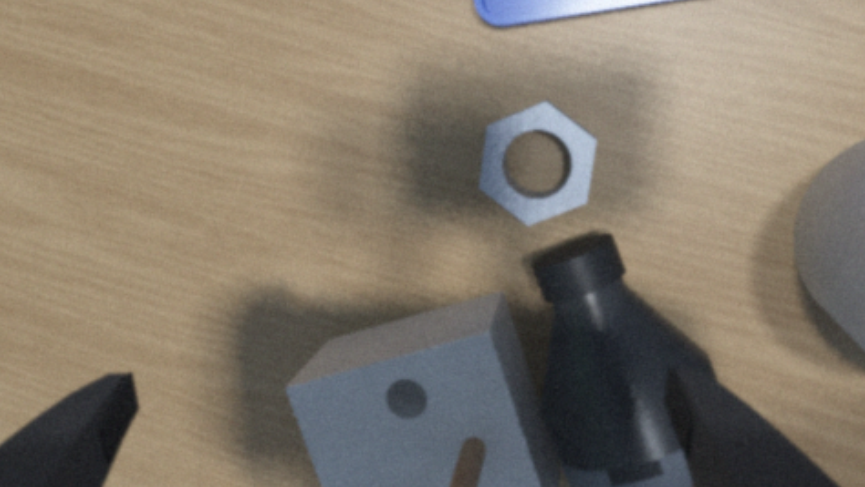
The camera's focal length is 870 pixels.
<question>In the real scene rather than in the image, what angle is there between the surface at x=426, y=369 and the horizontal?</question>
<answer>0°.</answer>
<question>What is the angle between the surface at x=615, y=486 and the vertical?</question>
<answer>67°.</answer>
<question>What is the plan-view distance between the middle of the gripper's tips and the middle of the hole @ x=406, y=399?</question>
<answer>5 cm.</answer>
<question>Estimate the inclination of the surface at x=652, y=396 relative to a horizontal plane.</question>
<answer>33°.</answer>
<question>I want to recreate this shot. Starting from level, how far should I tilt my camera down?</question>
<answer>75°.</answer>
